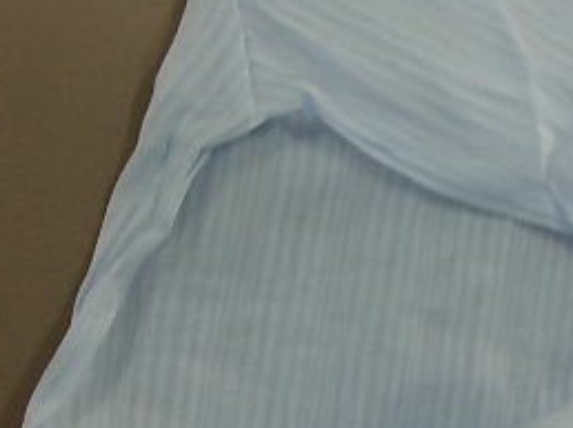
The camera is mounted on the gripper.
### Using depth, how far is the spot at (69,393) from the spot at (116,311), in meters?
0.029 meters.

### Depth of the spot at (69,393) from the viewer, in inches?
13.2 inches.

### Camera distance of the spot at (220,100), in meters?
0.344 meters.

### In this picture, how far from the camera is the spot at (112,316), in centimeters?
33.7 centimeters.

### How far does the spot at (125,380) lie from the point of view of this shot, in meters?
0.338 meters.

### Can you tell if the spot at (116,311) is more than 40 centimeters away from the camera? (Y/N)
N.

